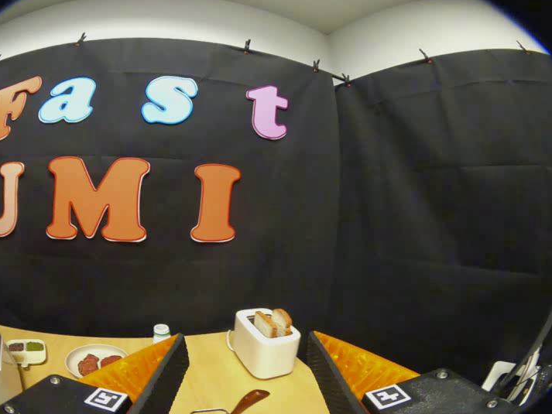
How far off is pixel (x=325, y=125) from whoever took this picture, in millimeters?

1112

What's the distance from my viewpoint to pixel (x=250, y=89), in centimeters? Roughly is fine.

94

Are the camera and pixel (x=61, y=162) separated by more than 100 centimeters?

no

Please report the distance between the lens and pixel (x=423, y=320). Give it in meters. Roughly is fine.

0.66

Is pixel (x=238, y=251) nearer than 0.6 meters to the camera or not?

no

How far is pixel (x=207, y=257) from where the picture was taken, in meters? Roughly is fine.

0.83

